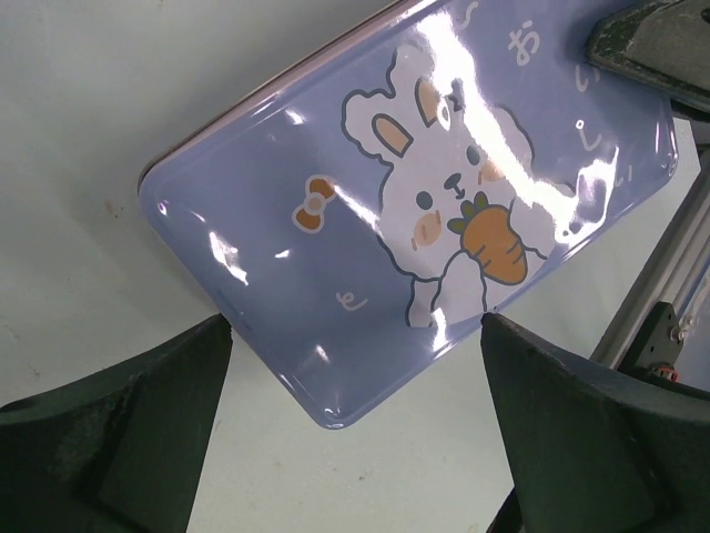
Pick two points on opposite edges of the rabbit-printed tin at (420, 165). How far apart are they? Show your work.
Real size ≈ 15.7 cm
Edges: (225, 314), (583, 43)
Size in the image = √((583 - 225)² + (314 - 43)²) = 449 px
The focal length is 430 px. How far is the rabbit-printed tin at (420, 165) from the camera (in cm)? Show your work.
Depth = focal length × real size / size in the image = 430 × 15.7 / 449 = 15.0 cm
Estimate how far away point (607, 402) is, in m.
0.07
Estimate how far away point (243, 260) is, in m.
0.13
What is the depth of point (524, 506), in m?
0.11
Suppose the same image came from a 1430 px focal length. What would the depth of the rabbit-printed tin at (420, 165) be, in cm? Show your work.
Depth = focal length × real size / size in the image = 1430 × 15.7 / 449 = 50.0 cm
